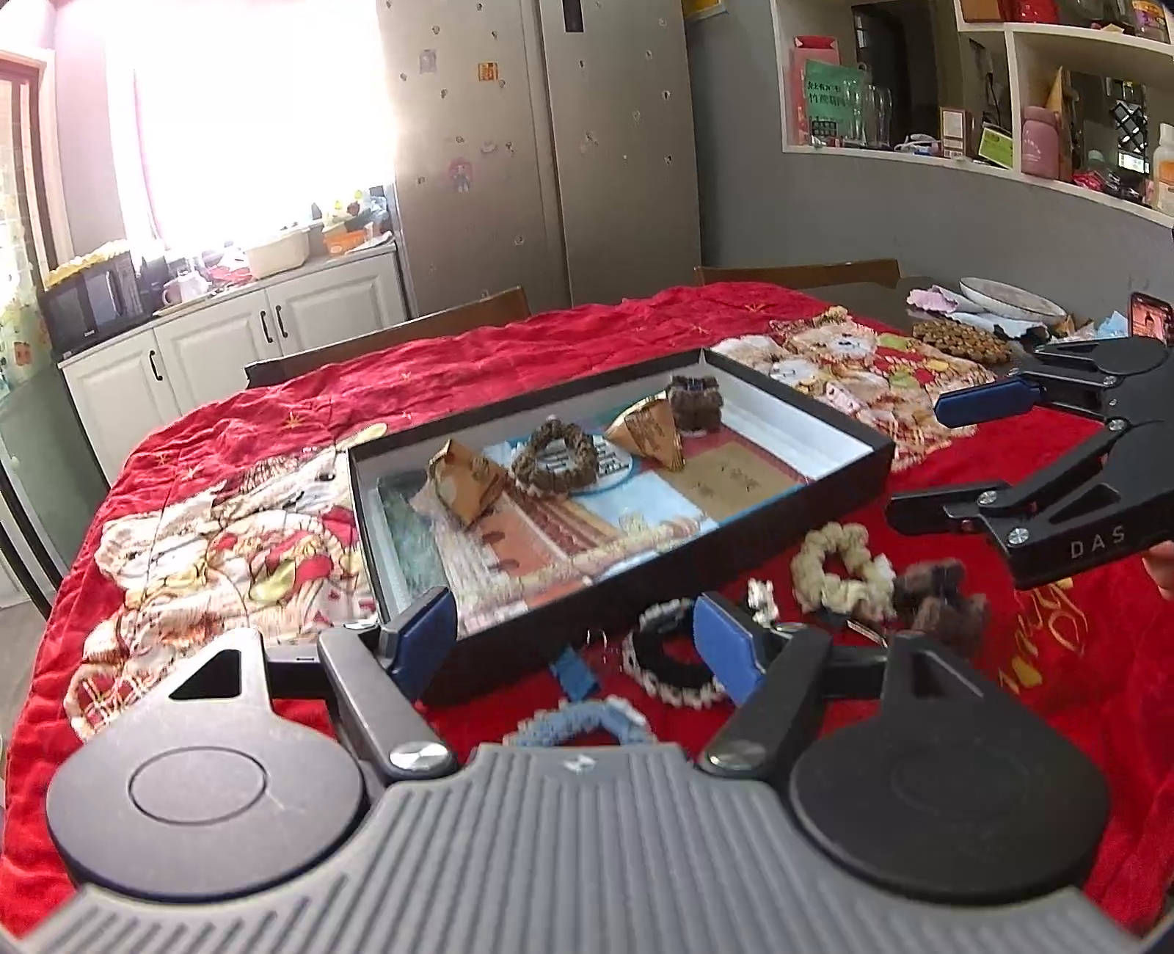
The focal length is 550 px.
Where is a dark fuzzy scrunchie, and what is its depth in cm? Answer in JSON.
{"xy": [694, 400], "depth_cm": 40.9}
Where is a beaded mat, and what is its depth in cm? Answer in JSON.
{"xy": [958, 340], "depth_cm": 59.6}
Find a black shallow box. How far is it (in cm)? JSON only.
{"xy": [877, 444], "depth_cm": 33.0}
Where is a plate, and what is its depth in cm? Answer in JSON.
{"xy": [1010, 293], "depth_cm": 71.2}
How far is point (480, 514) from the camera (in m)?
0.352
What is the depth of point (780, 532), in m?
0.288
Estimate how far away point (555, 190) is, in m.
1.407
